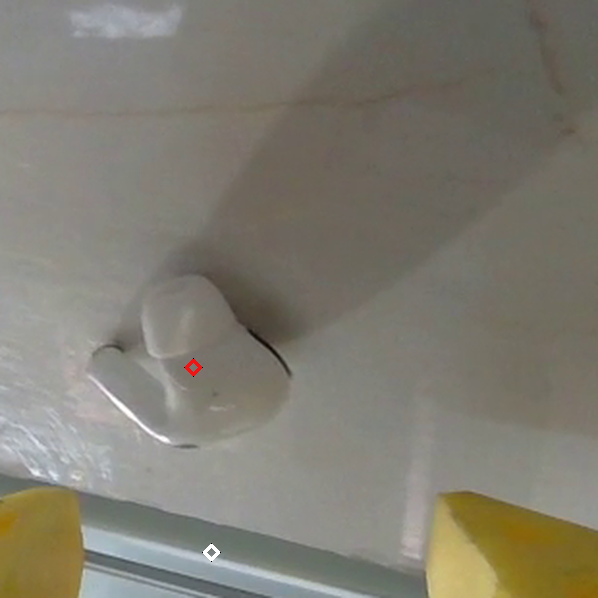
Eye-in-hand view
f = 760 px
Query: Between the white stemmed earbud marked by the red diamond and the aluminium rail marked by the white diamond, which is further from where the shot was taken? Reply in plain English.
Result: Looks like the aluminium rail.
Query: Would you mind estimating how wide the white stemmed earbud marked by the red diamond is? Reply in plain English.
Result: 0.02 m
